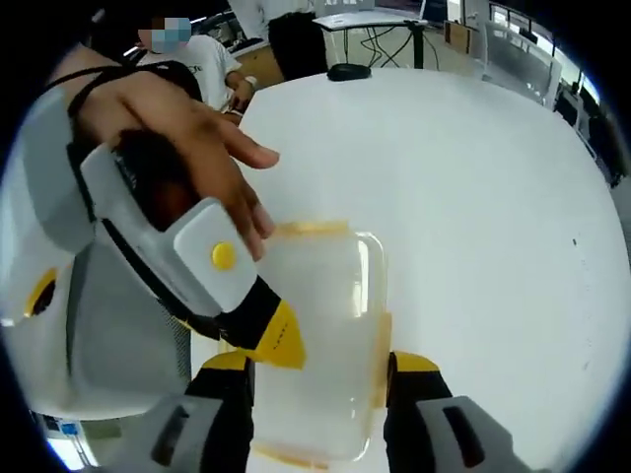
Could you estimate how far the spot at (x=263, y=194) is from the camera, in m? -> 0.266 m
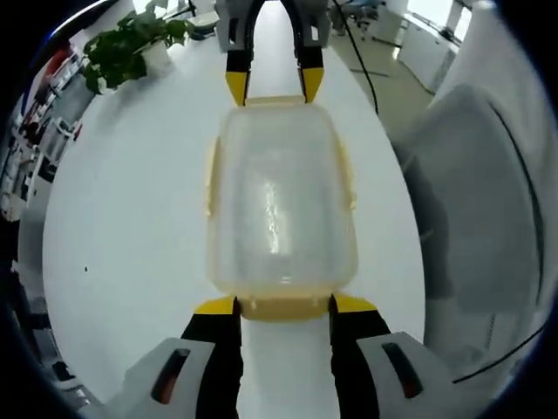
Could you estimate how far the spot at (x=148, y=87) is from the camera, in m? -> 0.340 m
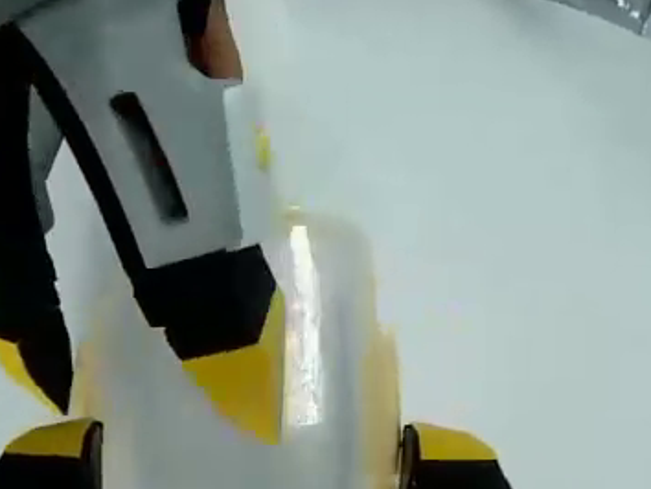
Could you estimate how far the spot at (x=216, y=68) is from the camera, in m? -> 0.079 m
